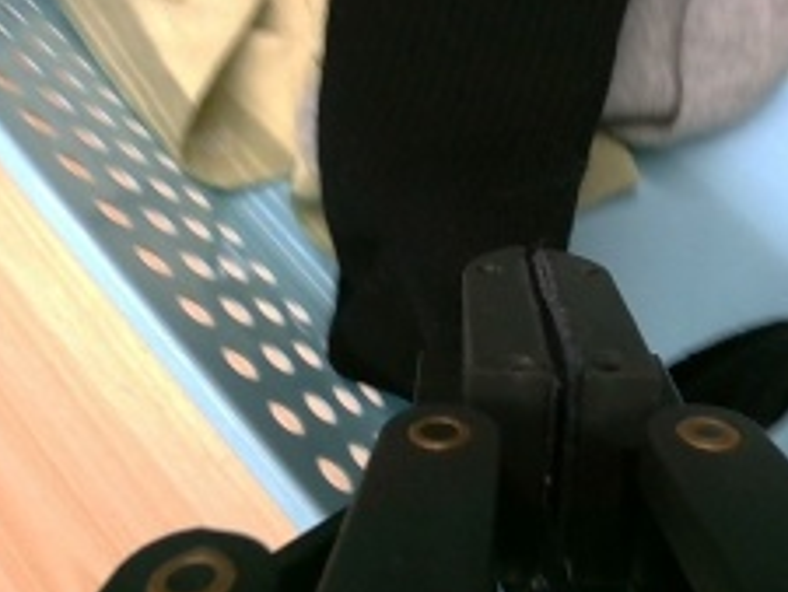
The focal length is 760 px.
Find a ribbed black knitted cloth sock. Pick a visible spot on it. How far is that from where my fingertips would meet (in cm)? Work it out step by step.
Where the fingertips would meet: pixel (524, 310), depth ≈ 11.2 cm
Ribbed black knitted cloth sock: pixel (478, 8), depth ≈ 18.3 cm
Forward = object depth - fingertip depth = 18.3 - 11.2 = 7.1 cm
Right of the fingertips ≈ -0.6 cm
Down from the fingertips ≈ -6.8 cm
Distance = √(forward² + right² + down²) = √(7.1² + (-0.6)² + (-6.8)²) = 9.8 cm
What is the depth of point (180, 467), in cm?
23.3
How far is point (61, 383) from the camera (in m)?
0.245
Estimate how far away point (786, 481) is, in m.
0.064
